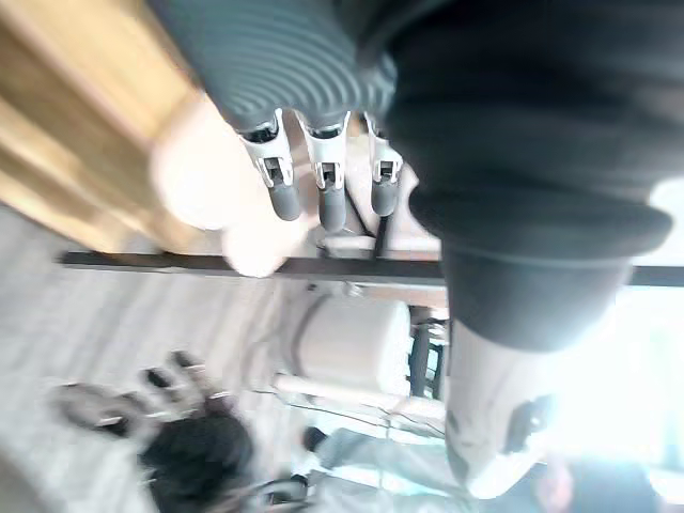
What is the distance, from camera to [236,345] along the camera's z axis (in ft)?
3.106

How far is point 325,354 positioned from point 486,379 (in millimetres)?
1117

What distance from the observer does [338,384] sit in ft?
3.618

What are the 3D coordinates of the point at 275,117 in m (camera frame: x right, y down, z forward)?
(-0.020, -0.038, 0.083)

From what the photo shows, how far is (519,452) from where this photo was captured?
0.278 feet

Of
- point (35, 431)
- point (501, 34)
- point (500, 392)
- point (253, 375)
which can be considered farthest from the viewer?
point (253, 375)

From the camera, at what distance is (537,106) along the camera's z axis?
1.54 inches

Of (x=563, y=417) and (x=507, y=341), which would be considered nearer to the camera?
(x=507, y=341)

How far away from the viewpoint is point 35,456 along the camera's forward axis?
1.681 feet

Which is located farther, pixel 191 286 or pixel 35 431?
pixel 191 286

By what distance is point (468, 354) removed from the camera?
0.243ft

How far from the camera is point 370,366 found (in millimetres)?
1082

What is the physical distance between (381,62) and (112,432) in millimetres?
184

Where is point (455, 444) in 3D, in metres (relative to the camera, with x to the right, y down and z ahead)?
(0.031, 0.053, 0.096)

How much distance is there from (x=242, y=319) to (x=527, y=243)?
3.261 ft

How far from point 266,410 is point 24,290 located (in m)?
0.797

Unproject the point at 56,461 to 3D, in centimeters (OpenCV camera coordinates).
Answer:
(-50.6, 33.6, 53.9)

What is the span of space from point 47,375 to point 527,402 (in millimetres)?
726

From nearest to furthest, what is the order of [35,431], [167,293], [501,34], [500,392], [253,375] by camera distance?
[501,34] → [500,392] → [35,431] → [167,293] → [253,375]

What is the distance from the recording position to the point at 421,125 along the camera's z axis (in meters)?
0.048

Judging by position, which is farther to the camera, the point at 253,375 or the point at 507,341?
the point at 253,375

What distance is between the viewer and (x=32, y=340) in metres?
0.507
